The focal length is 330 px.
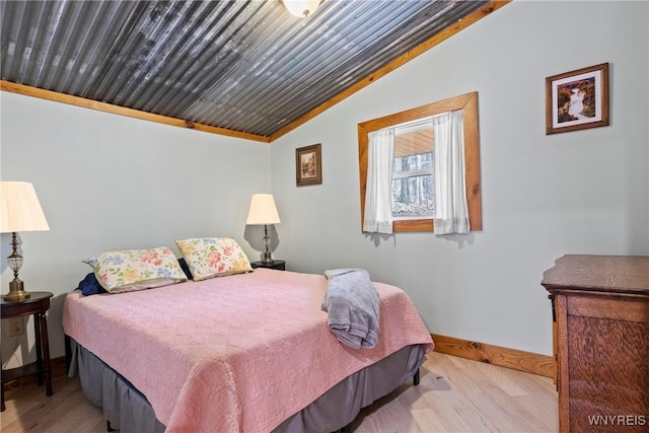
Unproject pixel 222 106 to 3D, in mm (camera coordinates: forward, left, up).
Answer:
(3240, 1000, 1075)

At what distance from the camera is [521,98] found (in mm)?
2373

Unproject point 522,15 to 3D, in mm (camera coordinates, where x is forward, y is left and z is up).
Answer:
(2363, -1419, 1437)

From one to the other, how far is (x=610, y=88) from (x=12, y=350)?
4.43 m

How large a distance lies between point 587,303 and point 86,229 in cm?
324

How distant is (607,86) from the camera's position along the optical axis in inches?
81.2

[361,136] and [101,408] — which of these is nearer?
[101,408]

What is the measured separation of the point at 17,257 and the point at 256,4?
2.27 metres

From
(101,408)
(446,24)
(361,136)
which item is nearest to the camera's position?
(101,408)

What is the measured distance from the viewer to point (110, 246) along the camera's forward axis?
2.83 metres

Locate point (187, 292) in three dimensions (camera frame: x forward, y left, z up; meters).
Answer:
(2.31, 0.96, -0.53)

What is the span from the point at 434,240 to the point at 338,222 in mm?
1039

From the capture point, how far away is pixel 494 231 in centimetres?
250

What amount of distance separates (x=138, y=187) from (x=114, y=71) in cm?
101

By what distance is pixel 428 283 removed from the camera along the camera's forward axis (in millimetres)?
2840

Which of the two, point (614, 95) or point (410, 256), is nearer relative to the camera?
point (614, 95)

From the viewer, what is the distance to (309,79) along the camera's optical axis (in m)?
2.98

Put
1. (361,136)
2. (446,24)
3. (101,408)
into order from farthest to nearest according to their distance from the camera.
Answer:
(361,136)
(446,24)
(101,408)

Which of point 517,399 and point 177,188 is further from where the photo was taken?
point 177,188

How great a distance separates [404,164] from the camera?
3006mm

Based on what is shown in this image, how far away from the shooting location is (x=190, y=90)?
9.37 feet

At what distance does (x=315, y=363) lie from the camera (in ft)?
4.87

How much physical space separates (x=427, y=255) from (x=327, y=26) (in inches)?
76.6
